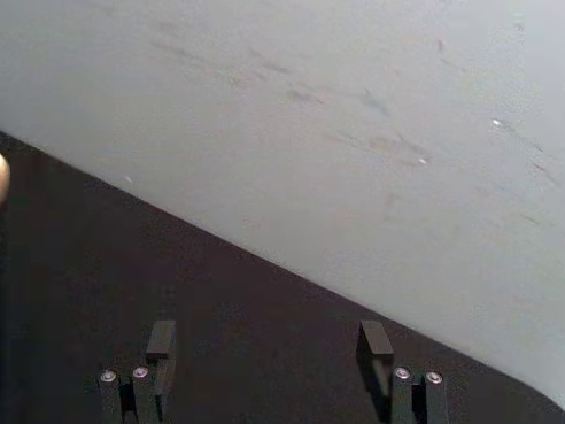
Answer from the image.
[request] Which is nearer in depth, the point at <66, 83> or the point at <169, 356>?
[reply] The point at <169, 356> is nearer the lens.
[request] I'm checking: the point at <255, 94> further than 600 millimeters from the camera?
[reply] No
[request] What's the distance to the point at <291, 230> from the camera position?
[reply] 449 millimeters from the camera.
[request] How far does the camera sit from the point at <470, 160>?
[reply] Roughly 387 millimeters from the viewpoint.
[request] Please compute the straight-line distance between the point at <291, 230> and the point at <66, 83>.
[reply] Roughly 280 millimeters.
